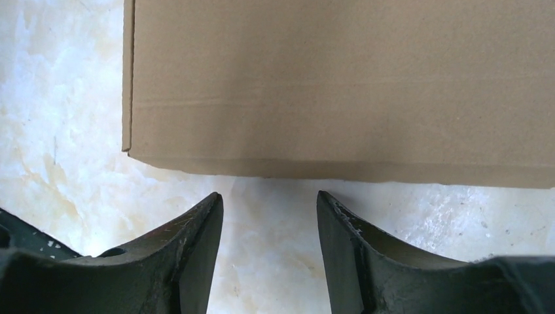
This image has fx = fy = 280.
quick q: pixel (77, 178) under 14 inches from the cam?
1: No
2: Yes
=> 2
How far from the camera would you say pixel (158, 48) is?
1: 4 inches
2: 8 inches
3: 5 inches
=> 3
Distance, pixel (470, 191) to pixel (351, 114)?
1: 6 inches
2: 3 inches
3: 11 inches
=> 2
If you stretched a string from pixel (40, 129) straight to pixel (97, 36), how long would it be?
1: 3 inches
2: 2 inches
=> 1
